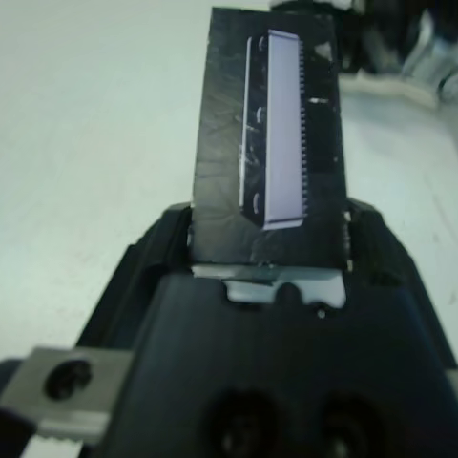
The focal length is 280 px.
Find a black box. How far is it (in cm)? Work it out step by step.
Position in the image: (270, 183)
Opposite edges: (198, 136), (341, 141)
Size in the image = sqrt((341 - 198)^2 + (141 - 136)^2) = 143 px
Real size ≈ 5.5 cm
Distance from the camera = focal length * real size / size in the image = 280 * 5.5 / 143 = 10.8 cm
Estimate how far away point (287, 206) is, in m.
0.10
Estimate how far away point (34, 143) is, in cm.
19.9
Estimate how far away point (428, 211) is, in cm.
25.2
